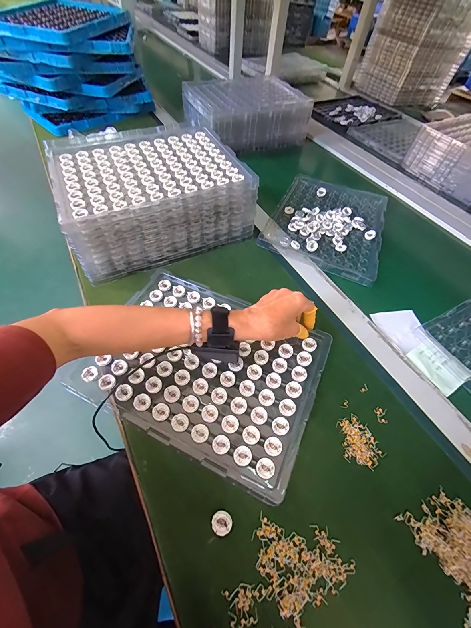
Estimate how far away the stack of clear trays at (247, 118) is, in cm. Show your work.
Edge pixels: (184, 118), (312, 109)
True size ≈ 42.2 cm
Apparent size = √((312 - 184)² + (118 - 109)²) = 128 px
Focal length ≈ 270 px
Distance from the camera = focal length · true size / apparent size = 270 · 42.2 / 128 = 89.0 cm
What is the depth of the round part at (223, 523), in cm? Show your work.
Edge pixels: (221, 509), (221, 537)
True size ≈ 3.2 cm
Apparent size = 537 - 509 = 28 px
Distance from the camera = focal length · true size / apparent size = 270 · 3.2 / 28 = 30.9 cm
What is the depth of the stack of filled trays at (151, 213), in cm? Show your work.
Edge pixels: (57, 218), (258, 176)
True size ≈ 43.3 cm
Apparent size = √((258 - 57)² + (218 - 176)²) = 205 px
Distance from the camera = focal length · true size / apparent size = 270 · 43.3 / 205 = 57.0 cm
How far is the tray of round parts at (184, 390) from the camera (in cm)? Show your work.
Edge pixels: (74, 364), (298, 452)
True size ≈ 37.8 cm
Apparent size = √((298 - 74)² + (452 - 364)²) = 241 px
Distance from the camera = focal length · true size / apparent size = 270 · 37.8 / 241 = 42.3 cm
